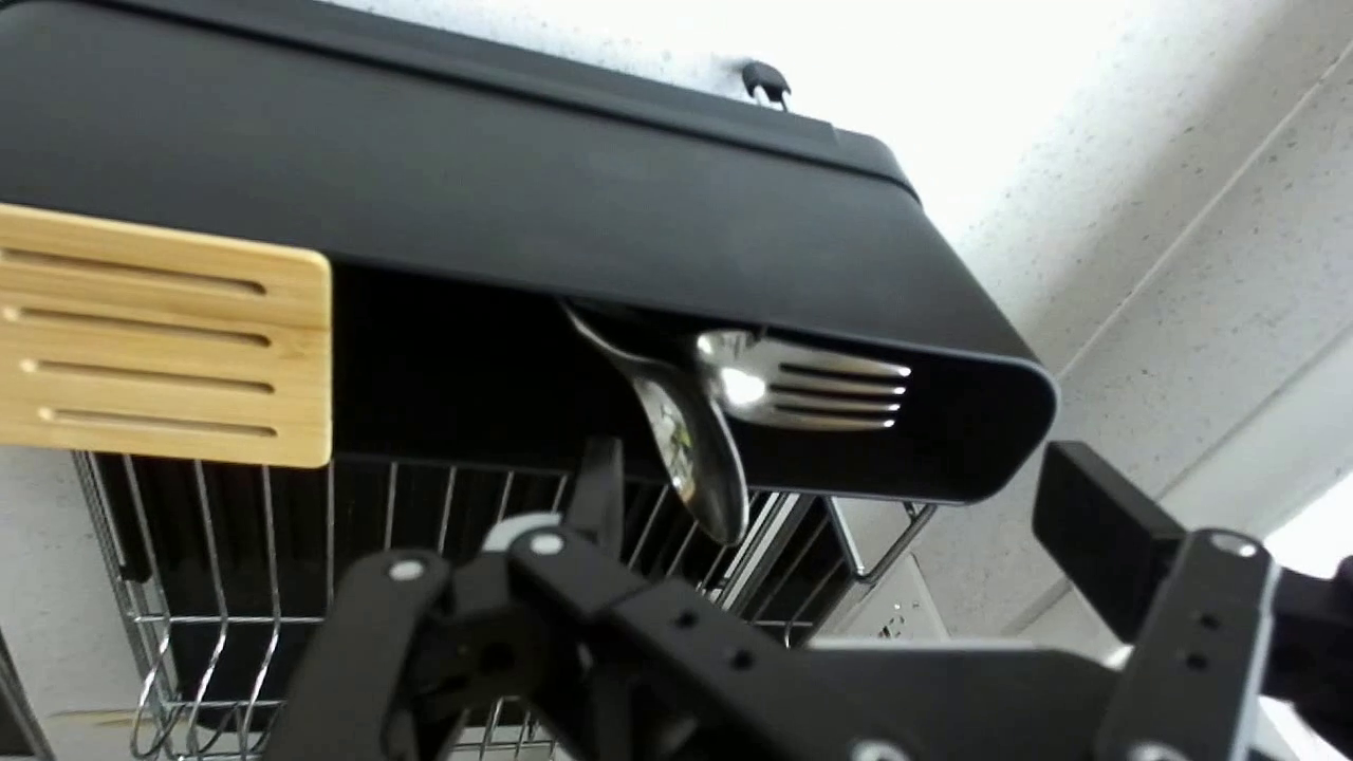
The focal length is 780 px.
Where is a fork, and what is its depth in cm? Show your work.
Pixel: (814, 385)
Endpoints: (697, 366), (899, 409)
Size in pixels = √((899 - 697)² + (409 - 366)²) = 207 px
Physical size ≈ 5.4 cm
Distance = focal length · physical size / size in pixels = 780 · 5.4 / 207 = 20.3 cm
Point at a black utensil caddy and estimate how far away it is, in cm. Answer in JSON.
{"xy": [592, 201], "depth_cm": 20.4}
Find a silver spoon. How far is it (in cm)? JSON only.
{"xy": [692, 456], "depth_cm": 20.7}
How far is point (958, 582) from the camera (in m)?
0.566
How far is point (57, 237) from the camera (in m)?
0.144
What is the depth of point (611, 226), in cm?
19.6
